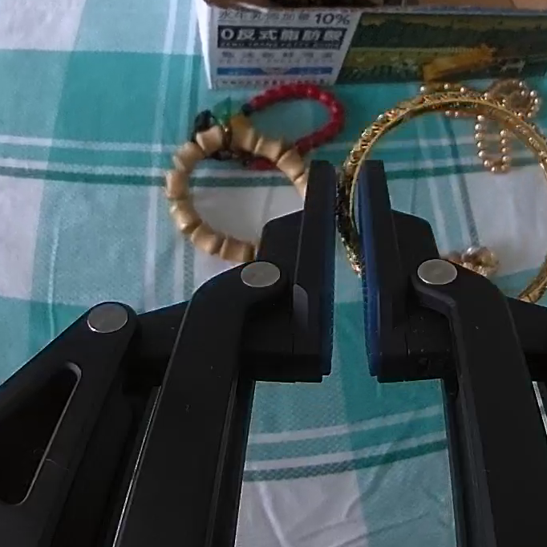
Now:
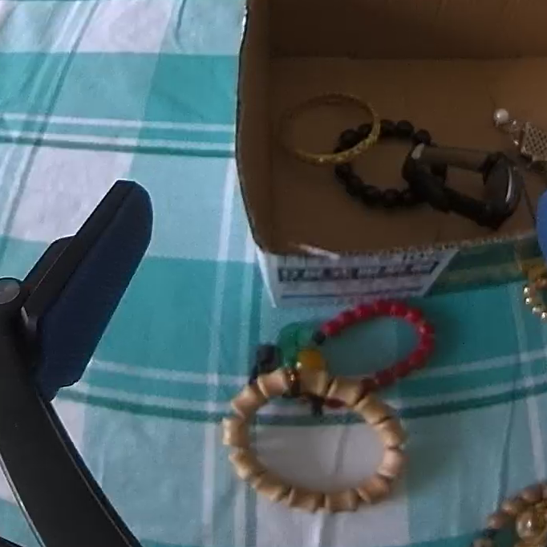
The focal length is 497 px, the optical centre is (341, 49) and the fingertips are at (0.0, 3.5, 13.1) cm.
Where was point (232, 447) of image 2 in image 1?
[173, 199]
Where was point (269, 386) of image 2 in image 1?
[206, 139]
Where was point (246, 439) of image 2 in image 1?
[185, 192]
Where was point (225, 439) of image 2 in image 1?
[167, 192]
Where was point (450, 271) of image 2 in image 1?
[355, 48]
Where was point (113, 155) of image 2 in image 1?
out of view
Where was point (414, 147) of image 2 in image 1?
out of view
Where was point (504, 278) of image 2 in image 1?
[403, 72]
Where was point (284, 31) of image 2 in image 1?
out of view
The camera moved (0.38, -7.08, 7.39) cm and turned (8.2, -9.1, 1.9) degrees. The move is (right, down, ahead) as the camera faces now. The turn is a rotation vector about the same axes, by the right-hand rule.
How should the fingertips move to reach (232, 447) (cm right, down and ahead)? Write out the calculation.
In image 1: (173, 199)
Lens distortion: too large to triangulate
Estimated depth ~ 18.1 cm
Right of the camera ~ -5.3 cm
Down from the camera ~ 19.5 cm
Offset = (right, down, depth) - fingertips = (-5.3, 19.5, 18.1) - (0.0, 3.5, 13.1) = (-5.3, 16.0, 5.0) cm
If I closed now, would that point be between the fingertips? no
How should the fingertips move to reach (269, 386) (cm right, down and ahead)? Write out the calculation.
In image 1: (206, 139)
Lens distortion: too large to triangulate
Estimated depth ~ 19.8 cm
Right of the camera ~ -3.5 cm
Down from the camera ~ 16.3 cm
Offset = (right, down, depth) - fingertips = (-3.5, 16.3, 19.8) - (0.0, 3.5, 13.1) = (-3.5, 12.8, 6.7) cm
If I closed now, would that point be between the fingertips? no
